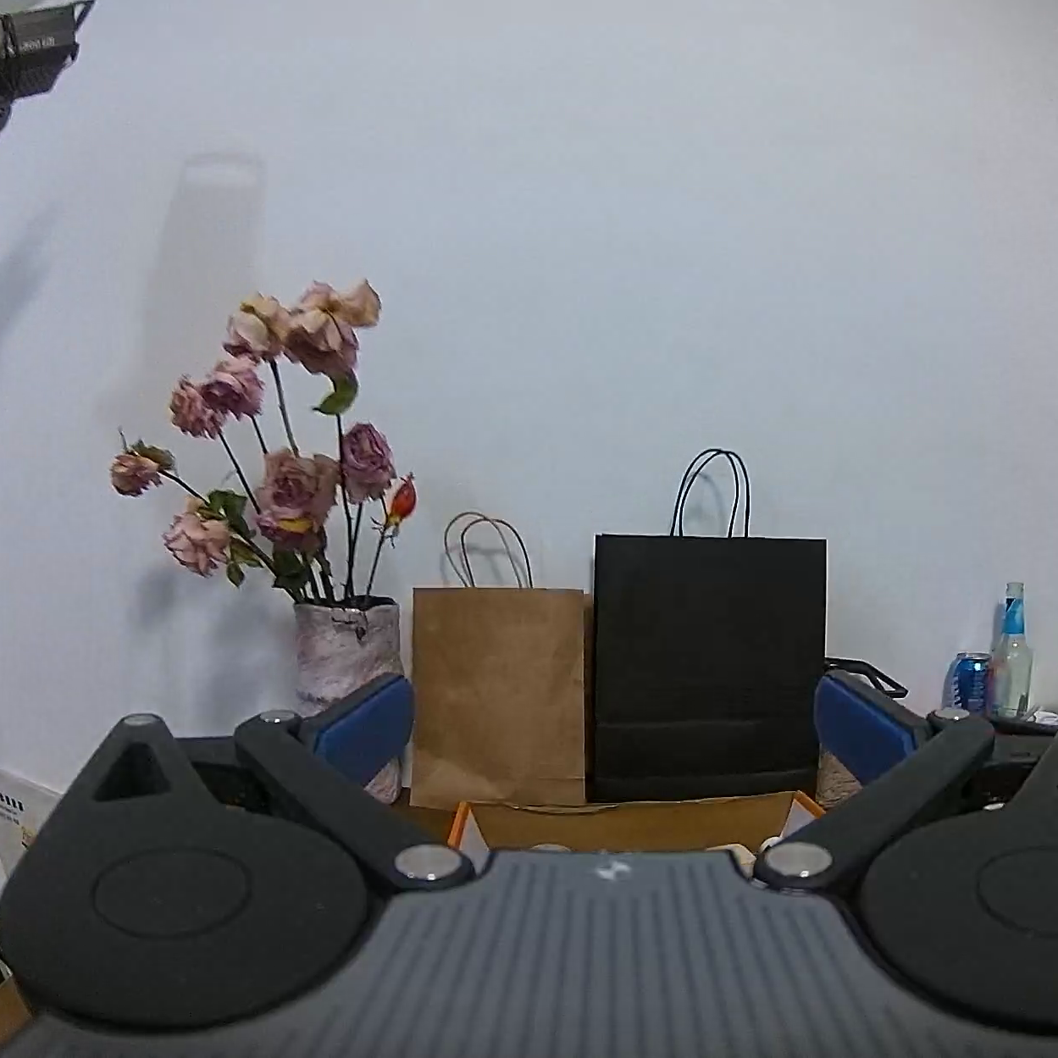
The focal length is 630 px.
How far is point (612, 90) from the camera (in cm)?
79.6
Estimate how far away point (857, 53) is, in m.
0.831
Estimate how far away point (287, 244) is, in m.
0.755
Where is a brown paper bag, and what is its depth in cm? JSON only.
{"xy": [499, 658], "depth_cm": 69.6}
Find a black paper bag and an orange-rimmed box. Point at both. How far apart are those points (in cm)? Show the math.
Black paper bag: at (711, 631), depth ≈ 66.5 cm
Orange-rimmed box: at (706, 822), depth ≈ 56.4 cm
Offset across the image ≈ 17.7 cm
Depth offset = 66.5 - 56.4 = 10.1 cm
Distance = sqrt(offset across the image^2 + depth offset^2) = sqrt(17.7^2 + 10.1^2) = 20.4 cm
